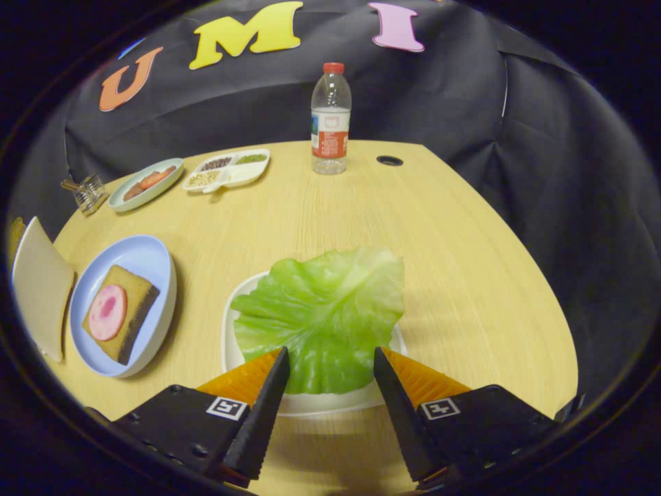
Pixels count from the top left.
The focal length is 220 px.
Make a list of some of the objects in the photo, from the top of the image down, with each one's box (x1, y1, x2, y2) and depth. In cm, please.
1. clear plastic bottle: [311, 63, 352, 174]; 24.6 cm
2. white divided plate: [182, 149, 270, 192]; 32.4 cm

